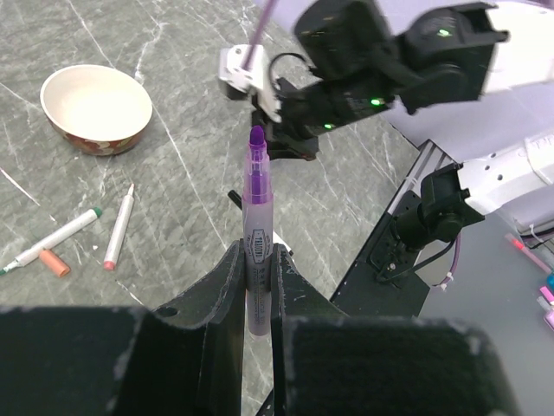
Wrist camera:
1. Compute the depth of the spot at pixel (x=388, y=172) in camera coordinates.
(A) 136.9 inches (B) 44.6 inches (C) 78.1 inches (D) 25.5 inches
(D) 25.5 inches
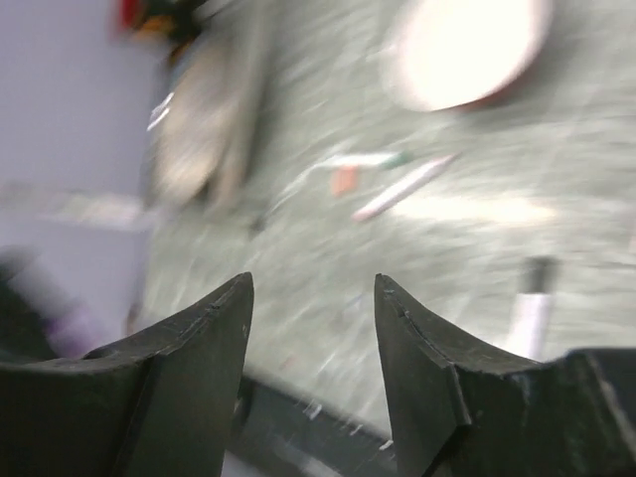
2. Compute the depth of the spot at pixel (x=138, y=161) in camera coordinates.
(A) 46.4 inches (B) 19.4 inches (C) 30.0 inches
(C) 30.0 inches
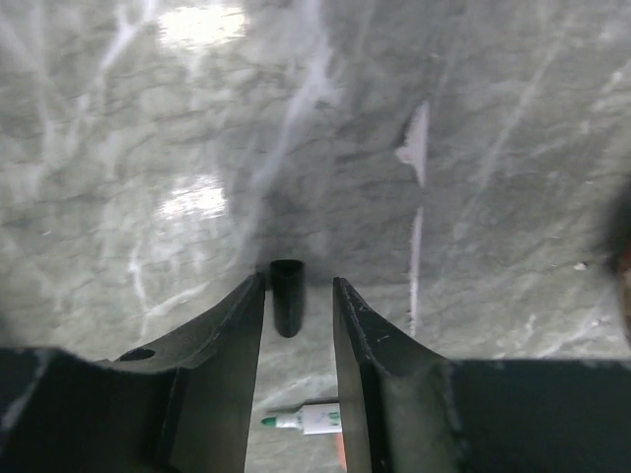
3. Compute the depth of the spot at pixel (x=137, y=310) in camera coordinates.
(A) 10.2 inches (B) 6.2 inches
(B) 6.2 inches
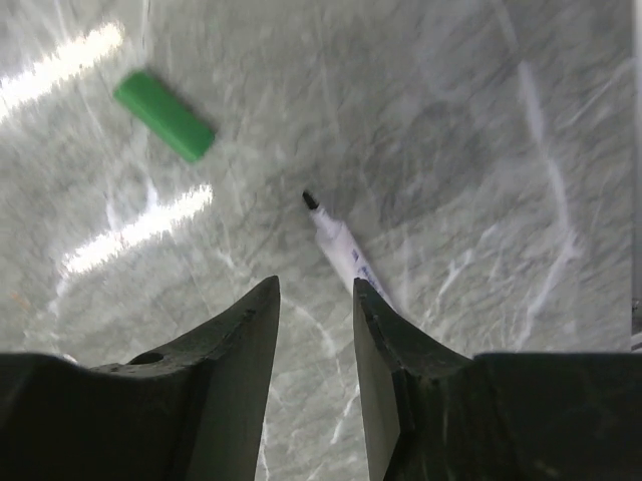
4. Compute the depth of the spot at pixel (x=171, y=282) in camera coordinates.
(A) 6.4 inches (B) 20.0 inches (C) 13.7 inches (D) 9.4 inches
(A) 6.4 inches
